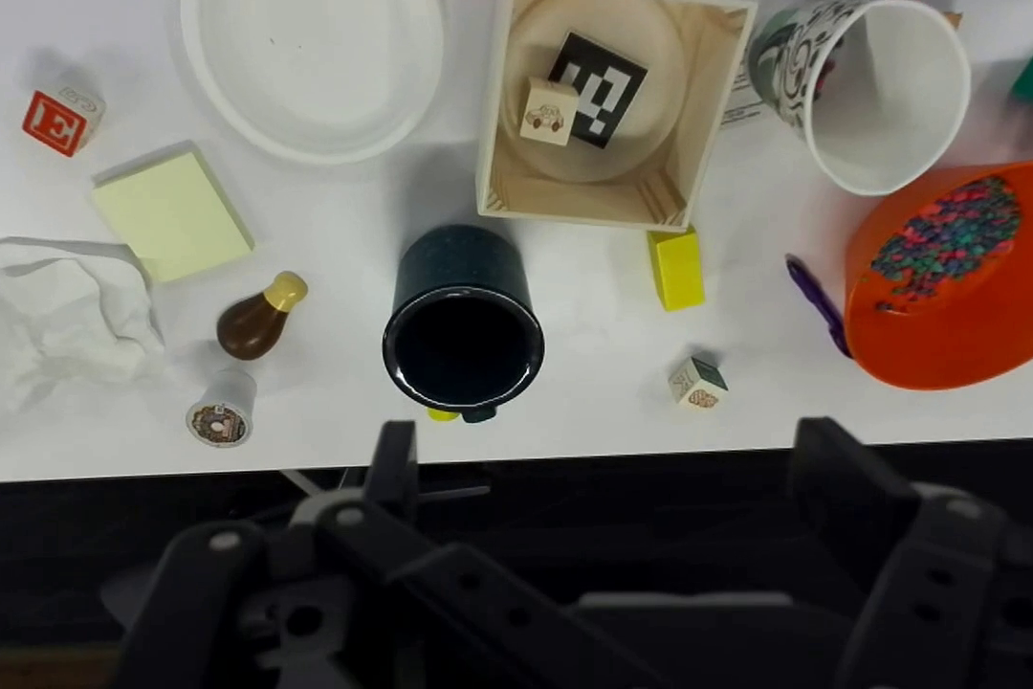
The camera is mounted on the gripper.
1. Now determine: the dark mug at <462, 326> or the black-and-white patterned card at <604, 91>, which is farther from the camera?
the dark mug
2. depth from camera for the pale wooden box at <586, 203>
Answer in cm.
45.2 cm
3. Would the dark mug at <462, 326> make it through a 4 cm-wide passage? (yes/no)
no
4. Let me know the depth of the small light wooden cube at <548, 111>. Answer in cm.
41.6 cm
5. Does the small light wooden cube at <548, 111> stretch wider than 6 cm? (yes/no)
no
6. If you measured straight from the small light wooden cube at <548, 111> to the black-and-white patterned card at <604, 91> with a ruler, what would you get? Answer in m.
0.046 m
